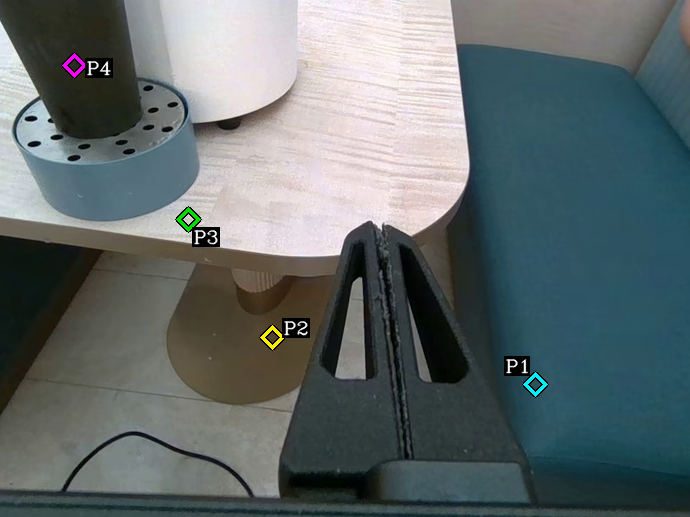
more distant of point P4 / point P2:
point P2
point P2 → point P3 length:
813mm
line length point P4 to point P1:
554mm
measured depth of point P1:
557mm
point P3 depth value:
336mm
